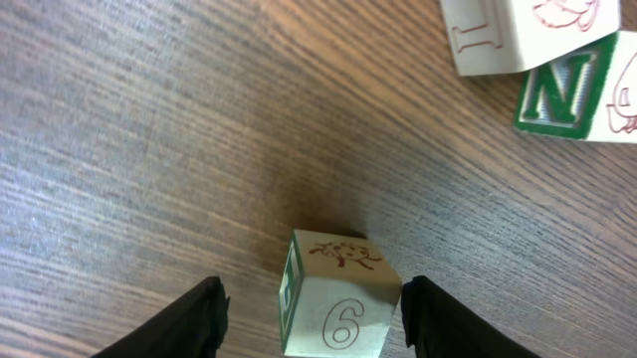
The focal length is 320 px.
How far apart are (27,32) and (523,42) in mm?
129

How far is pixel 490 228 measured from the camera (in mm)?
130

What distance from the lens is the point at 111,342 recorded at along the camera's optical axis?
0.115 m

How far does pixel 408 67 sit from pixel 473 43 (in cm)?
2.0

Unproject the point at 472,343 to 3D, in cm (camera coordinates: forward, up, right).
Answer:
(5.9, -3.0, 2.8)

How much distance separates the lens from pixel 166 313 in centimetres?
6.9

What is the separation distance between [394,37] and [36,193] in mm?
121

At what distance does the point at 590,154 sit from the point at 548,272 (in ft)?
0.177

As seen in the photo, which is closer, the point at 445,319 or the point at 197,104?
the point at 445,319

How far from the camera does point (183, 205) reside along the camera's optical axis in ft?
0.347

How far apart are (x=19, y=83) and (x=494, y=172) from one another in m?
0.156

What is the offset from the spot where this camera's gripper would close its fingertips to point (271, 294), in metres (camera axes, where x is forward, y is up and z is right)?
(0.025, -0.009, -0.017)

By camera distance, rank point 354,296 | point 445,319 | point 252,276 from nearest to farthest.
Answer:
point 445,319
point 354,296
point 252,276

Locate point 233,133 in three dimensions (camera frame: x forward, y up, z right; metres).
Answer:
(0.102, 0.015, -0.027)

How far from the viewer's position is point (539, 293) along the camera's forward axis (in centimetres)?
14.5

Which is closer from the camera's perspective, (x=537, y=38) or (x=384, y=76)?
(x=537, y=38)

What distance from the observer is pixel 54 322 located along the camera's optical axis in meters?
0.110

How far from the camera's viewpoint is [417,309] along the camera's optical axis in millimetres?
88

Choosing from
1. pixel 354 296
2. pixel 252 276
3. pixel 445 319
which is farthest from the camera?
pixel 252 276

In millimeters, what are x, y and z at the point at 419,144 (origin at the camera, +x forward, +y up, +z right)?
(114, 13, 36)

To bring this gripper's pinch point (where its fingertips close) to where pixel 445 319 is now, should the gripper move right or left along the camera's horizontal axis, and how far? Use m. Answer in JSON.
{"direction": "right", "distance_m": 0.029}

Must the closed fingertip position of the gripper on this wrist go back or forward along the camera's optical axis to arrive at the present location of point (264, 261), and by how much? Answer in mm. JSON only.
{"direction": "forward", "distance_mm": 21}

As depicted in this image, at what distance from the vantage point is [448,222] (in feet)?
0.411

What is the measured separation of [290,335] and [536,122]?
105mm

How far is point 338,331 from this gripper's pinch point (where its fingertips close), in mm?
13

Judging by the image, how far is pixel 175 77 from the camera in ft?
0.312
